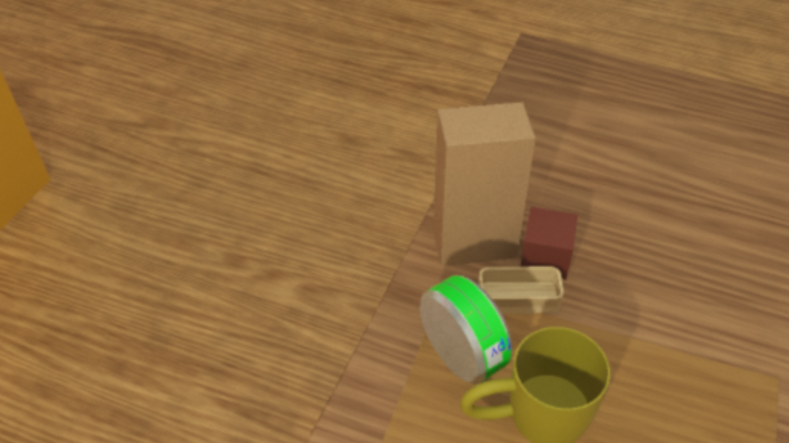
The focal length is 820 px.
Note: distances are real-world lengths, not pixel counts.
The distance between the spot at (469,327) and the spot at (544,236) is 15.0 centimeters.
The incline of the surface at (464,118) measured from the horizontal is 0 deg.
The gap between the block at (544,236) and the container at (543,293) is 0.7 centimeters.
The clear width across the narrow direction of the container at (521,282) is 3.1 centimeters.
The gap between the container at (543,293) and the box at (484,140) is 2.5 centimeters.
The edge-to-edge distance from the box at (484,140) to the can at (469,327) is 5.8 centimeters.
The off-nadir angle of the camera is 42 deg.
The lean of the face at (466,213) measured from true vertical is 0 deg.
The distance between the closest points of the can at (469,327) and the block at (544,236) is 8.4 centimeters.
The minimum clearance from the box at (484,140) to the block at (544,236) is 0.5 centimeters.
